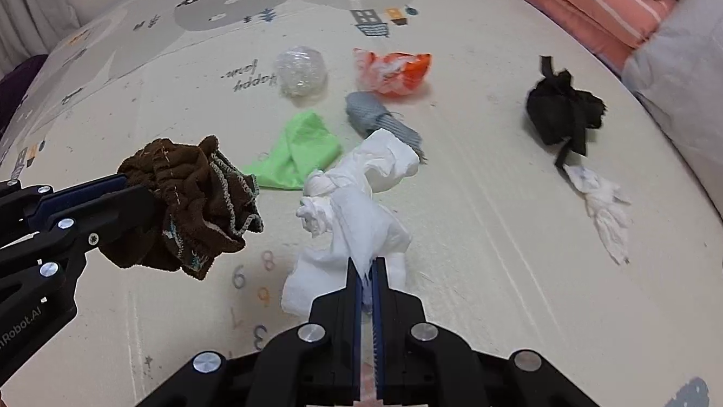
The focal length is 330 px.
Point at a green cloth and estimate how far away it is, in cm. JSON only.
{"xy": [306, 147], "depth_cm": 36.5}
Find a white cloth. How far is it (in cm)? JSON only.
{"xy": [600, 194], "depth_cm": 30.5}
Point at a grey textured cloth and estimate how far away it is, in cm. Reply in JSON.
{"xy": [366, 113], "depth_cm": 37.8}
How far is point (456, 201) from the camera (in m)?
0.339
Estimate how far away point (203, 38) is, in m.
0.569
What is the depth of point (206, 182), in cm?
15.3
